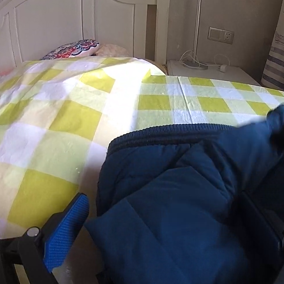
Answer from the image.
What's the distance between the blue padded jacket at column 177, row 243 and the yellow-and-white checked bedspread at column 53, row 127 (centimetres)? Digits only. 17
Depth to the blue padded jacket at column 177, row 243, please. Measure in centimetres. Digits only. 7
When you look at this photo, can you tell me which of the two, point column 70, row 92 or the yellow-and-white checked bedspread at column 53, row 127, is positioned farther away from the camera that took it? point column 70, row 92
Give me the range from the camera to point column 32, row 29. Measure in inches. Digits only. 33
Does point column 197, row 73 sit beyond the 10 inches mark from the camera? yes
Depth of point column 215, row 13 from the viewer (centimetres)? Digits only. 79
